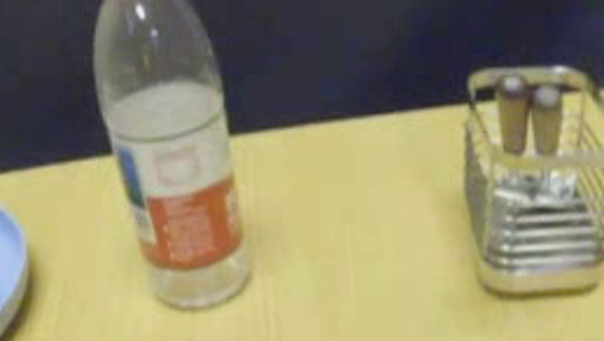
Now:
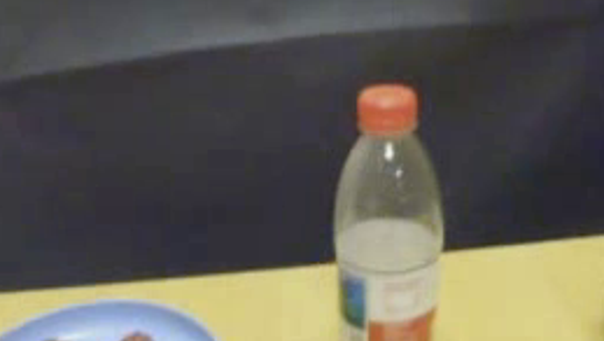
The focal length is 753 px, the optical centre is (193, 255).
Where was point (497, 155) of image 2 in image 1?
[359, 27]
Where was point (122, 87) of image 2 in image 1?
out of view
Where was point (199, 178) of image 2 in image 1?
[38, 72]
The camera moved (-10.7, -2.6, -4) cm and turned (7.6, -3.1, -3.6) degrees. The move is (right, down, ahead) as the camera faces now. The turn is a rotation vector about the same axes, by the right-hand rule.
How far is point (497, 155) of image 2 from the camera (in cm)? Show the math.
In image 1: (359, 27)
Lens distortion: too large to triangulate
Estimated depth ≈ 73.7 cm
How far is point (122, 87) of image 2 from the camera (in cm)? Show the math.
In image 1: out of view, so can't triangulate
Estimated depth ≈ 72.3 cm
